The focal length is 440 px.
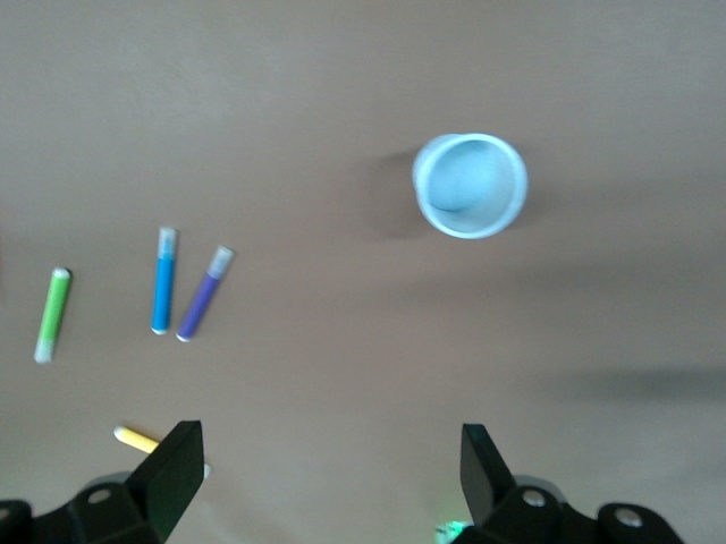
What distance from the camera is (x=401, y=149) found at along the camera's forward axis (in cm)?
46.2

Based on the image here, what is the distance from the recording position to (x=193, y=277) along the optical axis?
0.517m

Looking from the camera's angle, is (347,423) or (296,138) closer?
(296,138)

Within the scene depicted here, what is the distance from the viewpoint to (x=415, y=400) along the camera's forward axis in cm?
56.7

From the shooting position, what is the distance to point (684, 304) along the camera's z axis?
0.514 metres

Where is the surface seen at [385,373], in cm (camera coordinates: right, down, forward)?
(2.4, 12.6, 55.4)

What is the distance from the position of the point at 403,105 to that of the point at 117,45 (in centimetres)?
29.2

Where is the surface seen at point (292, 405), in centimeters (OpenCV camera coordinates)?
(-9.7, 17.2, 57.4)

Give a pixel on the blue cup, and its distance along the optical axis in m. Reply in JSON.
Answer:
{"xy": [470, 186], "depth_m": 0.469}

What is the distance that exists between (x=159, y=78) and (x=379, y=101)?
22.6cm

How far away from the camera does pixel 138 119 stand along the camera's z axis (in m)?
0.457

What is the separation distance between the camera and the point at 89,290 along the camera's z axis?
52.5 cm

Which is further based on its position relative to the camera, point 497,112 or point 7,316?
point 7,316

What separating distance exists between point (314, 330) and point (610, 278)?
35.3 cm

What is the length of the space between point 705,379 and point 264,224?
574mm

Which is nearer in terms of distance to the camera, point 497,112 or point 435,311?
point 497,112

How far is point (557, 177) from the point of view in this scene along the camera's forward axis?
46.8 cm

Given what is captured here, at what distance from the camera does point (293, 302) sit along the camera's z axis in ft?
1.720
